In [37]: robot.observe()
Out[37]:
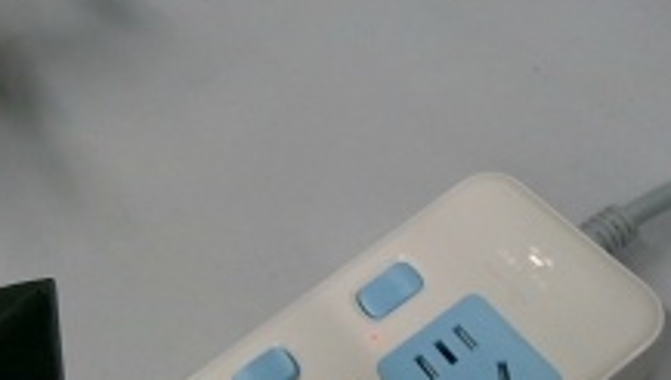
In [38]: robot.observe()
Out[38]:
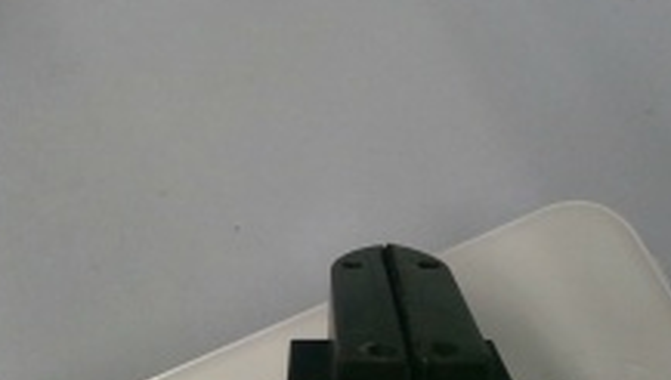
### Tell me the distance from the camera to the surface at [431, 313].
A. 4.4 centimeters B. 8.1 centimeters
B

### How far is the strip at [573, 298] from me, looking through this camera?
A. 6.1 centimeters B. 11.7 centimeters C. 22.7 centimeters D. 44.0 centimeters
B

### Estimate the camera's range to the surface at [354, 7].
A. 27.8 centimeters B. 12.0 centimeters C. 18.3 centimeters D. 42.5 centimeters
C

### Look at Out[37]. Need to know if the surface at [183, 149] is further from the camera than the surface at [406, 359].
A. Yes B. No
A

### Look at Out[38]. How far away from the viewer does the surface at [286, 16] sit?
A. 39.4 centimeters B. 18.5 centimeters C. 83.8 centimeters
B

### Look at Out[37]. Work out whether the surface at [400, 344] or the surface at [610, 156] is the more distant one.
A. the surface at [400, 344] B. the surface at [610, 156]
B

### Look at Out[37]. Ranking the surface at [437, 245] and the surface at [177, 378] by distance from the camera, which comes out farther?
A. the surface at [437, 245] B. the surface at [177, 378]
B

